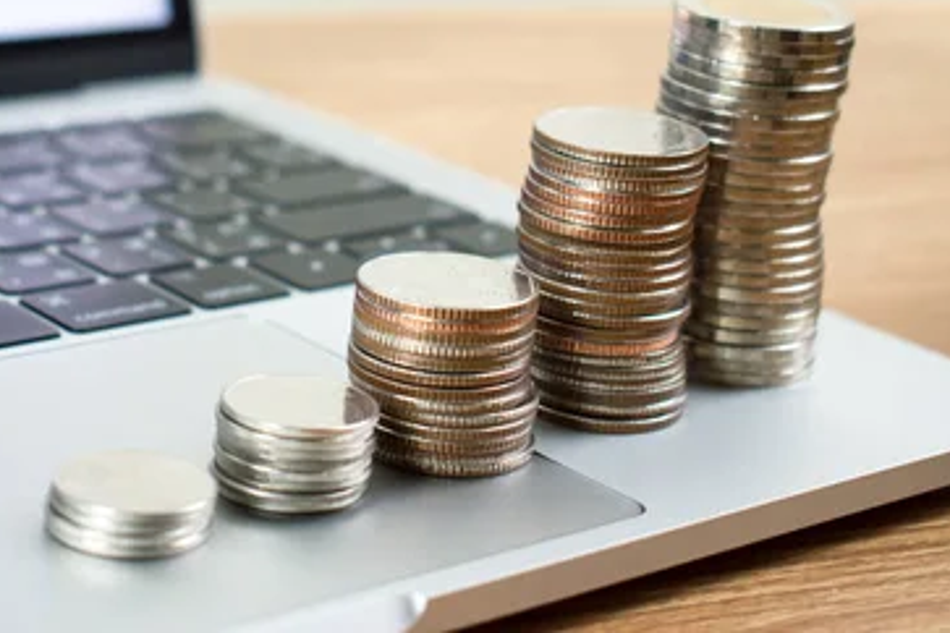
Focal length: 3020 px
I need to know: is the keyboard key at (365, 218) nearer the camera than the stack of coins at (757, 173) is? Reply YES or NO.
NO
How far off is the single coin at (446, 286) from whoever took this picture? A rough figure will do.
Close to 39 centimeters.
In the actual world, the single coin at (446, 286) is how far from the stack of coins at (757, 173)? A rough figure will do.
Estimated: 5 centimeters.
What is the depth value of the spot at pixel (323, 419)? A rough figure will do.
It's 37 centimeters away.
